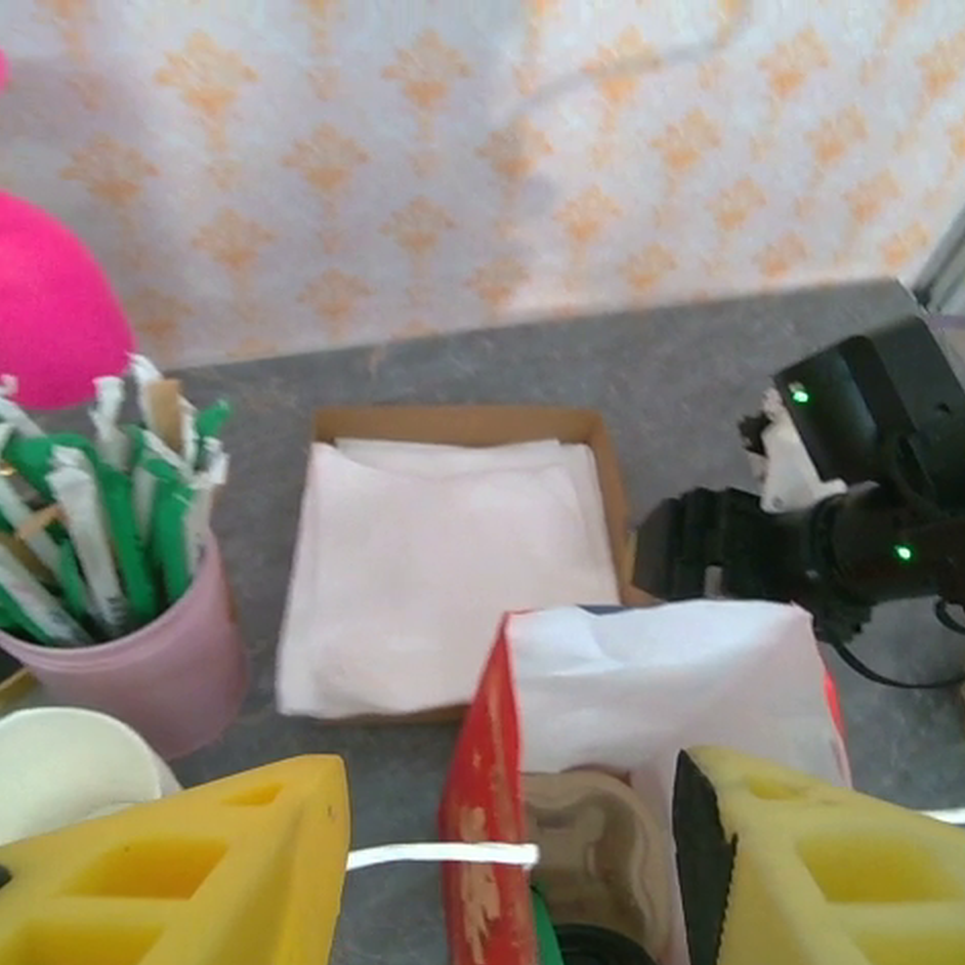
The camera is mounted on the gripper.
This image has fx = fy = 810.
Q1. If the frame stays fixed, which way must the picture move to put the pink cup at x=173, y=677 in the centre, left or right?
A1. right

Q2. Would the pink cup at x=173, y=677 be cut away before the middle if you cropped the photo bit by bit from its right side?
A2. no

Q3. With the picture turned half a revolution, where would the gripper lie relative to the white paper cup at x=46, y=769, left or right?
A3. left

